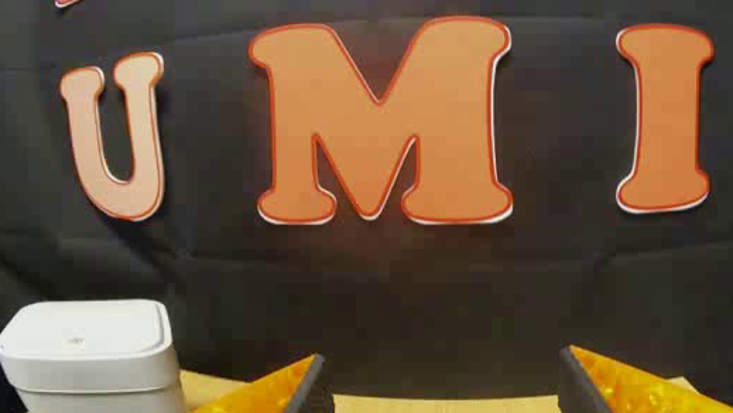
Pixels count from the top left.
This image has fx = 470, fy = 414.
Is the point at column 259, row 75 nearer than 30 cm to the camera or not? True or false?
false
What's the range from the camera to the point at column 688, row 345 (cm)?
61.3 cm
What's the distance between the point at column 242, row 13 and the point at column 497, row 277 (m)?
0.578 m
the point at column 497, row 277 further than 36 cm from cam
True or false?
true
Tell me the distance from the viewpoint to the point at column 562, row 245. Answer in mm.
613 mm
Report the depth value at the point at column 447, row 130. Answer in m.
0.602 m
